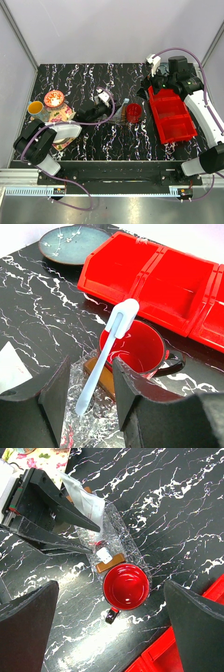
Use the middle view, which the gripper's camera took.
fingertips → the red mug at 141,347 (cm)	15.7
jaw tips to the pale toothbrush at 101,359 forward along the gripper's axis (cm)	1.2
the pale toothbrush at 101,359 sideways correction (cm; count right as positive)	1.0
